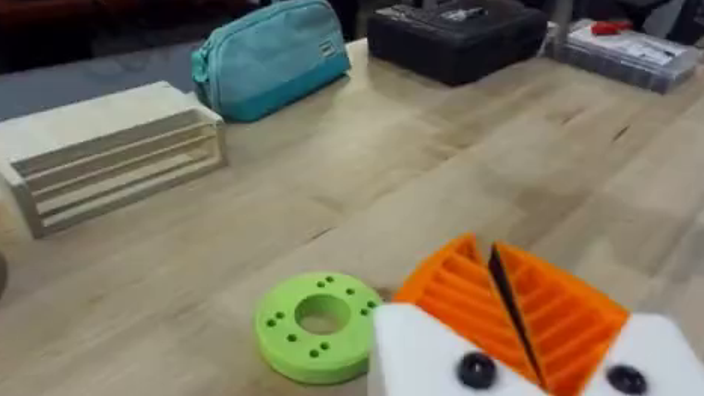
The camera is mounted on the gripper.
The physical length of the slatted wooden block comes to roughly 18.5 cm.
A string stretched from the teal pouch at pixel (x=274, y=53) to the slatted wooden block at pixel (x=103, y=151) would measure 23.9 cm.
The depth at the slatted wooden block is 48.0 cm.
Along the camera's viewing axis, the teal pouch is 63.2 cm out.
